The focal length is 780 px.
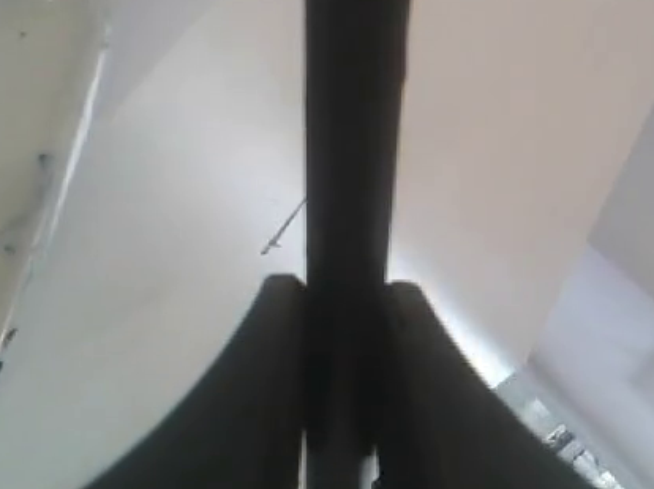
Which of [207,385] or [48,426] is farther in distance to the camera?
[48,426]

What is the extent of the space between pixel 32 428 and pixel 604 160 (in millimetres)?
350

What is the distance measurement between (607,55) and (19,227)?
0.30 metres

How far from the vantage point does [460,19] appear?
0.915ft

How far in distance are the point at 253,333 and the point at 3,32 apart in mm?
104

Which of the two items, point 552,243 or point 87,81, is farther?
point 552,243

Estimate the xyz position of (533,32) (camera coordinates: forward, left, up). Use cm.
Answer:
(32.0, -8.7, 9.0)

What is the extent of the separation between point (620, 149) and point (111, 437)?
0.34 m

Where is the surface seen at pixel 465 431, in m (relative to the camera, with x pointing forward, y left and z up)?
(0.081, -0.014, -0.019)

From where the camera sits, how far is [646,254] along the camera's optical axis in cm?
58.0

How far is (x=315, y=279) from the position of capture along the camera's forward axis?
0.10 metres

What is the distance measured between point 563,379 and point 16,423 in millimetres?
554

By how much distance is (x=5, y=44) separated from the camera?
0.548 ft

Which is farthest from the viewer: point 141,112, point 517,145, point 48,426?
point 517,145

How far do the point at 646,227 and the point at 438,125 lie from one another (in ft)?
1.05

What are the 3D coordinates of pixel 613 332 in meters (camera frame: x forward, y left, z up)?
(0.638, -0.233, -0.071)

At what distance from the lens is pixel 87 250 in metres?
0.23

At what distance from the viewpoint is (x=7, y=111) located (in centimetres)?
17.7

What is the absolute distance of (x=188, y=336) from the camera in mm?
289

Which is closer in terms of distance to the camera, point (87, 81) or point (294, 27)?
point (87, 81)

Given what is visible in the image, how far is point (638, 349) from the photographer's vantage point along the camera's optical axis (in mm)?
623

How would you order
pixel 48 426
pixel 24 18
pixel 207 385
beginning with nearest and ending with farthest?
pixel 207 385 → pixel 24 18 → pixel 48 426

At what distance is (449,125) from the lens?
1.049ft
